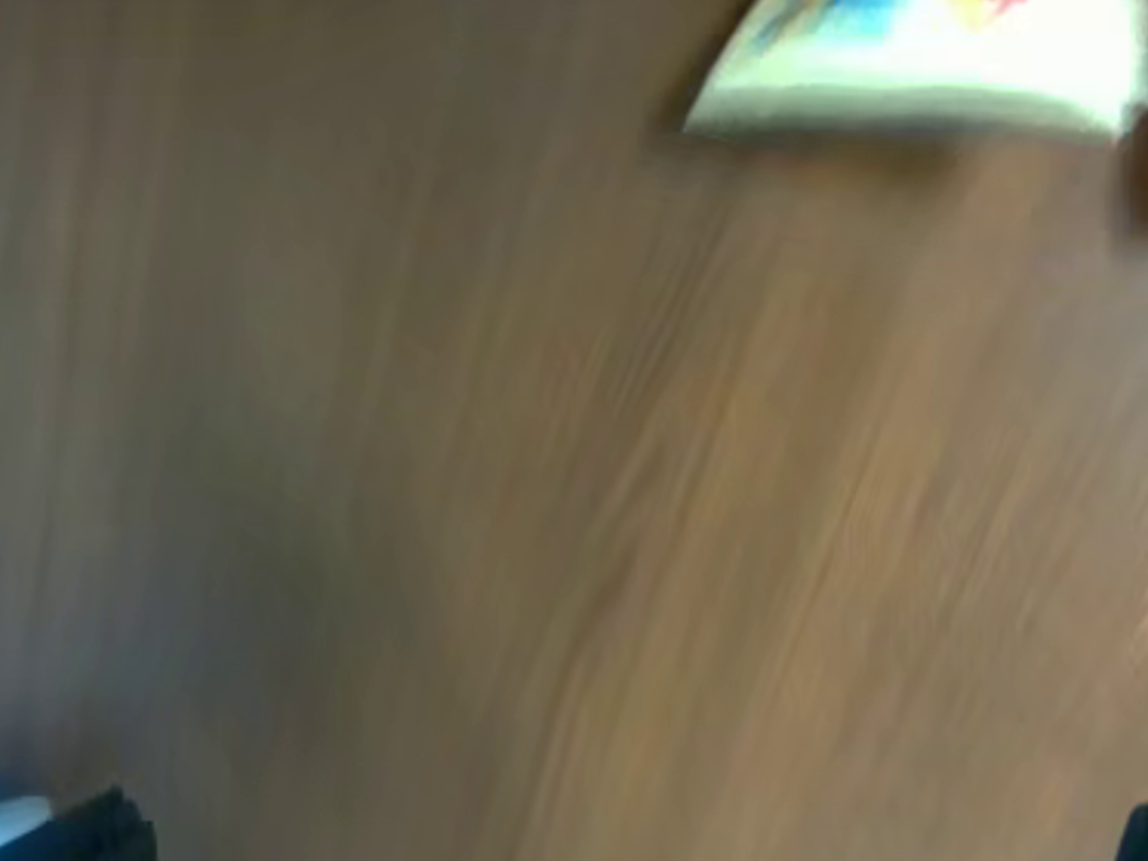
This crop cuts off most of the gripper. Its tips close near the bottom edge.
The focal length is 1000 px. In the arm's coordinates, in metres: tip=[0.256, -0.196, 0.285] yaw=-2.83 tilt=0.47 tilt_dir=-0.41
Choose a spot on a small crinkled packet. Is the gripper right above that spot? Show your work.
Small crinkled packet: pixel (915, 29)
Spot straight below the gripper: (917, 495)
Error right in the image ≈ 0.001 m
Error up in the image ≈ 0.143 m
Image right, in the arm's axes = (cos(yaw), sin(yaw)) = (cos(-2.83), sin(-2.83)) = (-0.952, -0.307)
Image up, in the arm's axes = (-sin(yaw), cos(yaw)) = (0.307, -0.952)
Move = error right × image right + error up × image up = 0.001 × (-0.952, -0.307) + 0.143 × (0.307, -0.952) = (0.043, -0.136) m
New position = tip + move = (0.256, -0.196) + (0.043, -0.136) = (0.299, -0.332) m
Distance to move = √(0.043² + (-0.136)²) = 0.143 m
Lined up (within 0.02 m)? 0.143 ≥ 0.02, so no
